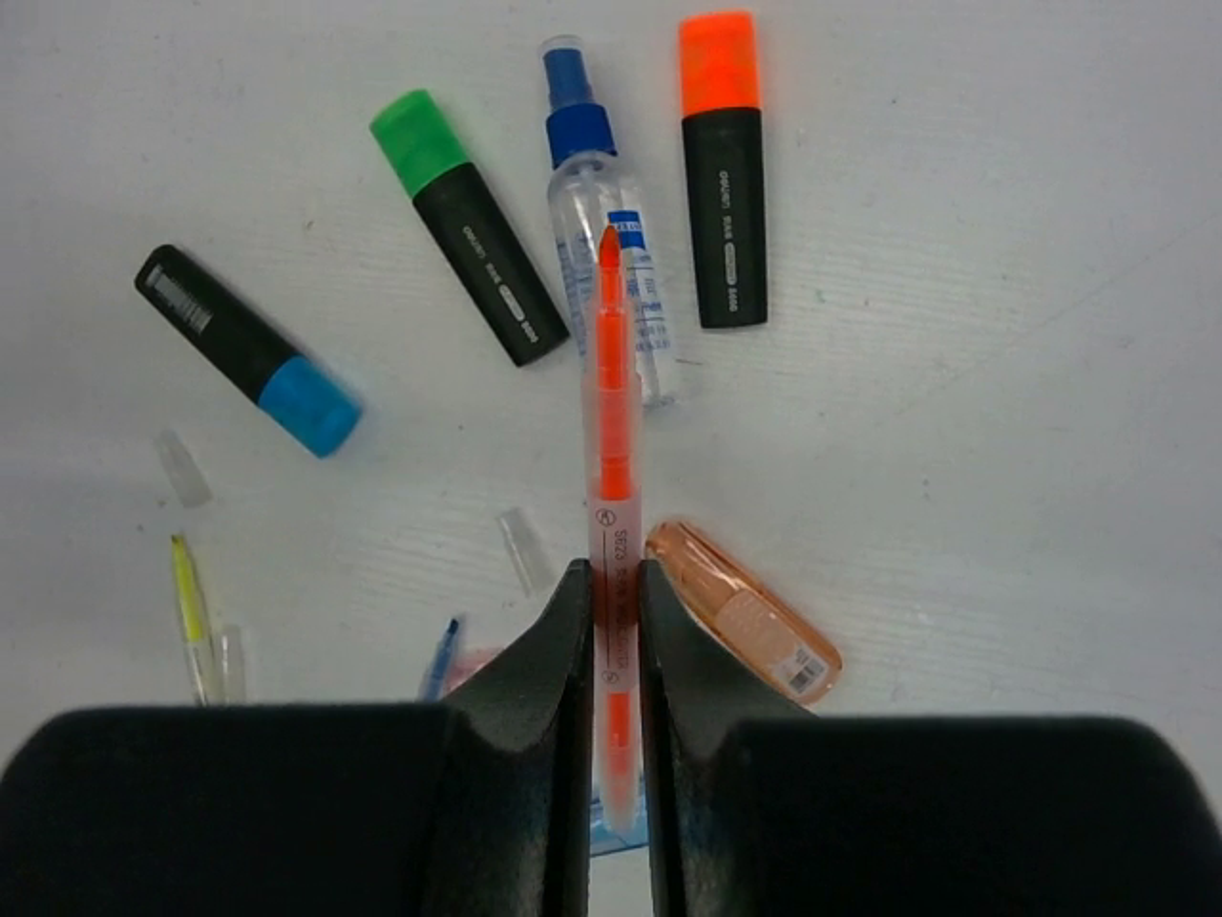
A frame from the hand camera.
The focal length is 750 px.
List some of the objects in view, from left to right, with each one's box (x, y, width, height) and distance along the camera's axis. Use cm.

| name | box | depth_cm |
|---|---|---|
| blue highlighter | [136, 245, 225, 213] | 28.7 |
| clear pen cap | [155, 430, 57, 78] | 31.2 |
| yellow pen | [172, 533, 48, 172] | 31.6 |
| green highlighter | [370, 90, 199, 277] | 26.9 |
| clear pen cap | [496, 506, 60, 90] | 29.4 |
| clear spray bottle | [540, 36, 138, 373] | 25.2 |
| brown bottle | [645, 520, 197, 185] | 27.2 |

